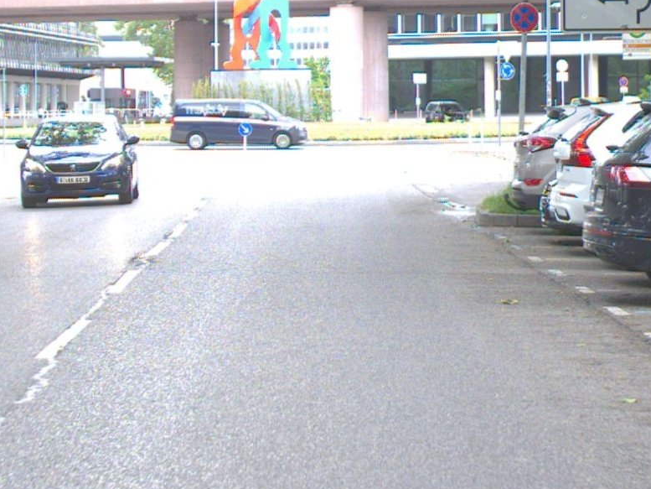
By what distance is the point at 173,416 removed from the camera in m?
14.4

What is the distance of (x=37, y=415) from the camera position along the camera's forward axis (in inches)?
567

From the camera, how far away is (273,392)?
15.5 metres

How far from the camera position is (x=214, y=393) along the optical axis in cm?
1544

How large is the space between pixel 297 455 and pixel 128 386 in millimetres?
3165

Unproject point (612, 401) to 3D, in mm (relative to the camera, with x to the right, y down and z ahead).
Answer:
(1515, 822, 15209)

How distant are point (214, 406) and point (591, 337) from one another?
5085 millimetres

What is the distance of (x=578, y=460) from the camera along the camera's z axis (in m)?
12.6

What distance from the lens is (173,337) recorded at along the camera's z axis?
19163 mm

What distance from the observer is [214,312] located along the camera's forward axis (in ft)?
70.4

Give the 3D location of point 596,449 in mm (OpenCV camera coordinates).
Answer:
(1232, 927, 13114)

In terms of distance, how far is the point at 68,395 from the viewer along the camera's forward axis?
15.3 meters

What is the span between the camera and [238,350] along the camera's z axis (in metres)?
18.3

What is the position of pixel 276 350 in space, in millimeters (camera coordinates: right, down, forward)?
(-313, 661, 18154)

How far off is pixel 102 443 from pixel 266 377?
325 centimetres
